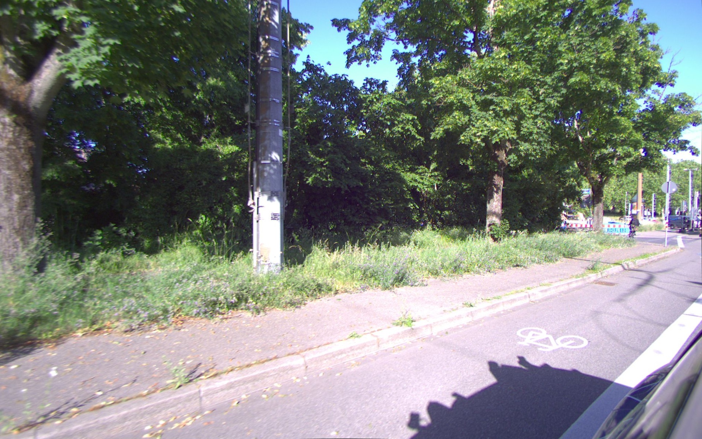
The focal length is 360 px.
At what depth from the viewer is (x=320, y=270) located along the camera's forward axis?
23.8ft

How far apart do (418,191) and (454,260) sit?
10.8 m

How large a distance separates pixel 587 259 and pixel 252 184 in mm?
10447

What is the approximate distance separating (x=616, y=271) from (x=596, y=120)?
11.1 metres

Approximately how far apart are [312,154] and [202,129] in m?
5.08

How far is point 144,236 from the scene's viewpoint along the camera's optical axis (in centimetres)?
1170

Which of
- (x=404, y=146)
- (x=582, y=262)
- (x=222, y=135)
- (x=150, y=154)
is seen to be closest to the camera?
(x=582, y=262)

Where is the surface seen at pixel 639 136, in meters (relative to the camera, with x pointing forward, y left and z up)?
(15.56, -12.56, 3.24)

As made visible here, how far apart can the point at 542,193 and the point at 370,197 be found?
1328 cm

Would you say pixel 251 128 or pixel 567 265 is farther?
pixel 567 265

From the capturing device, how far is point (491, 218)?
1231 centimetres

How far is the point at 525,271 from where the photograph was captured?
8.92 meters

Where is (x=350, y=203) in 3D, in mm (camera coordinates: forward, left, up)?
(15761, -191, 503)

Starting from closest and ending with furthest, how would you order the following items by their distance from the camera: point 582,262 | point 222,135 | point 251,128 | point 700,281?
point 251,128
point 700,281
point 582,262
point 222,135

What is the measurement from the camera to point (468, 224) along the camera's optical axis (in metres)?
17.9

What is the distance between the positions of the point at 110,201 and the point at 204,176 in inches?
125

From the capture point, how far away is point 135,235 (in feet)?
38.5

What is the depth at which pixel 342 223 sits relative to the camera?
14.0m

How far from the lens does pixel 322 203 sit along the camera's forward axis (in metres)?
13.4

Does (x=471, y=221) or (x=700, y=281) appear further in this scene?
(x=471, y=221)

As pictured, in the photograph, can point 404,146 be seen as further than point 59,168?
Yes

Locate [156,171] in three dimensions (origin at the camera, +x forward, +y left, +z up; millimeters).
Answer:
(11919, 6228, 1383)

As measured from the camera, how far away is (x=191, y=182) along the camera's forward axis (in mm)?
11604
